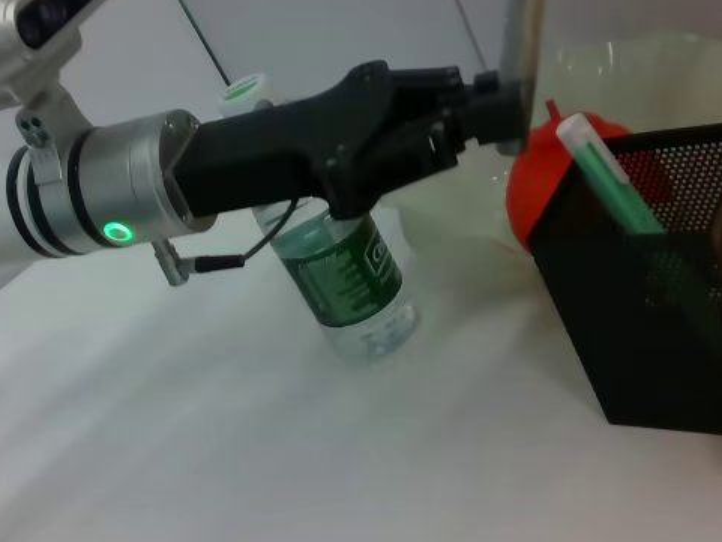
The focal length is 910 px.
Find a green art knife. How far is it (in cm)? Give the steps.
Position in the image: (610, 179)
Edges: (593, 190), (622, 170)
Span in the image = √((622 − 593)² + (190 − 170)²) = 35 px
Actual span ≈ 1.4 cm
Distance from the camera = focal length × actual span / span in the image = 910 × 1.4 / 35 = 36.4 cm
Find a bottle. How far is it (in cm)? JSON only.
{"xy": [356, 283], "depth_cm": 51.7}
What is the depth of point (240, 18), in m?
0.938
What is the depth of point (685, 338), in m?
0.358
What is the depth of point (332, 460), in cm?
49.0
